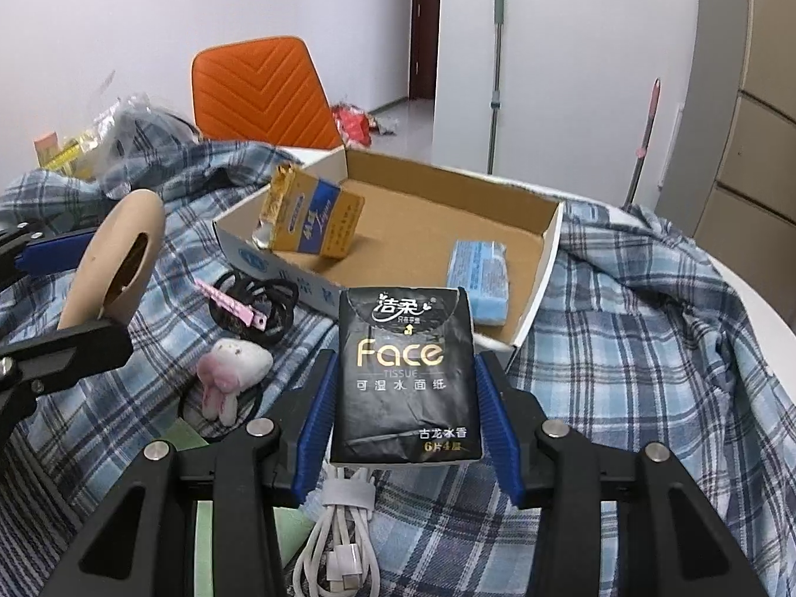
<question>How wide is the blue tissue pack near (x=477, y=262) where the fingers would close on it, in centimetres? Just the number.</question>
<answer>4.2</answer>
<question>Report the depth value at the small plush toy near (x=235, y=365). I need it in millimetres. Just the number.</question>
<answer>175</answer>
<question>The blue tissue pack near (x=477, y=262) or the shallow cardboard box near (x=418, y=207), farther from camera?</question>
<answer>shallow cardboard box</answer>
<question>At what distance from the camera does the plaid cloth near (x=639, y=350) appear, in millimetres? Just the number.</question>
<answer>219</answer>
